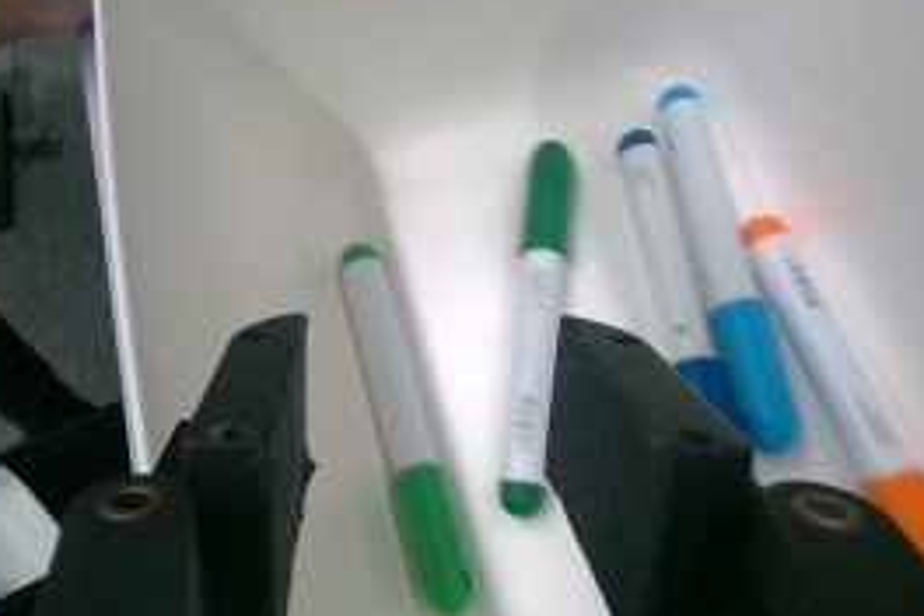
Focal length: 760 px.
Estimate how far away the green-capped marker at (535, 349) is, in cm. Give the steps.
Real span ≈ 13.0 cm
Edges: (521, 516), (554, 143)
Span in pixels = √((554 − 521)² + (516 − 143)²) = 374 px
Distance = focal length × real span ÷ span in pixels = 760 × 13.0 ÷ 374 = 26.4 cm
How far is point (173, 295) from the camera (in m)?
0.159
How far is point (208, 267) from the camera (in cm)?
18.2
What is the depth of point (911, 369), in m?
0.216
